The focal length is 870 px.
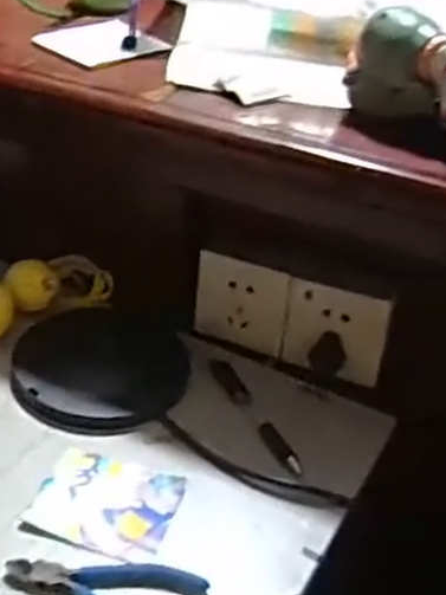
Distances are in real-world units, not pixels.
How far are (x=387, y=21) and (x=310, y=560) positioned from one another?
39.0 cm

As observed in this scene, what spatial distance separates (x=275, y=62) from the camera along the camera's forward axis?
0.753 meters

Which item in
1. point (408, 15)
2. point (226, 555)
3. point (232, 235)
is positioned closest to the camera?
point (226, 555)

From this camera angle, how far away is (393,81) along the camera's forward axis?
661 mm

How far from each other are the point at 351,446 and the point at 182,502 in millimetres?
150

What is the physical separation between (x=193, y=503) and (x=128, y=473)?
5.3 cm

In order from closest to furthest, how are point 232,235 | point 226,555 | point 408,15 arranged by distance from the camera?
point 226,555
point 408,15
point 232,235

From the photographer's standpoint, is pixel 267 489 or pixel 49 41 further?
pixel 49 41

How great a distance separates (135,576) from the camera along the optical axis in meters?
0.564

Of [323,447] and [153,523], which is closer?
[153,523]

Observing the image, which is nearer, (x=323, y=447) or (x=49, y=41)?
(x=323, y=447)

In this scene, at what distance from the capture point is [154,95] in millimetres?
703

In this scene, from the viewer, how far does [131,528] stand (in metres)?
0.600

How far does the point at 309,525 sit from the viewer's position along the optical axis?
62.2cm

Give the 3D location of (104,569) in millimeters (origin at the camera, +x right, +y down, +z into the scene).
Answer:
(-77, 177, 560)

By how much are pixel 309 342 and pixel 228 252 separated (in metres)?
0.108

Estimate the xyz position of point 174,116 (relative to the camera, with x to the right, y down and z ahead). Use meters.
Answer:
(-0.038, -0.140, 0.671)

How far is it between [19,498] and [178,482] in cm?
11.6

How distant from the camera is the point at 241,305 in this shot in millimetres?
794

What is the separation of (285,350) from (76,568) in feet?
1.009

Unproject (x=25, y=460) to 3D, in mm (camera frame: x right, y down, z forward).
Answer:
(-147, 122, 636)

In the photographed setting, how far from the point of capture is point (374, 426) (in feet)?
2.341

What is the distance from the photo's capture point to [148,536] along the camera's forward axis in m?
0.597
